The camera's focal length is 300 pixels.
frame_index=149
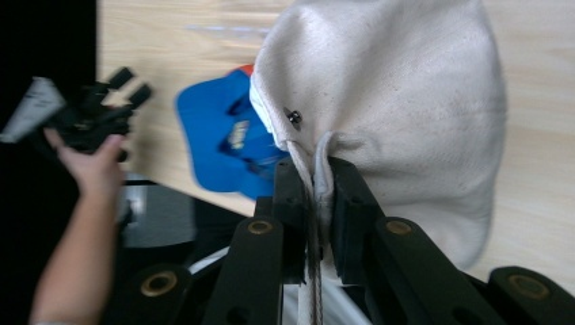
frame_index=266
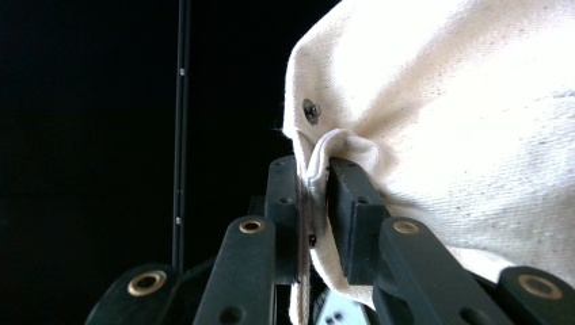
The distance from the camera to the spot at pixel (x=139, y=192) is 42.0 inches.
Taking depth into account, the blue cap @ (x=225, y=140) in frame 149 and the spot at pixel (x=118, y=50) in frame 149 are 11.6 inches apart.
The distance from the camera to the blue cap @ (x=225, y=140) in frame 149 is 16.4 inches.
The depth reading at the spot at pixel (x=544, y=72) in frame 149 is 10.6 inches.
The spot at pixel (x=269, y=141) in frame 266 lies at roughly 47.1 inches from the camera.
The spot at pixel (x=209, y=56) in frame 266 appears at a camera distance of 42.6 inches.
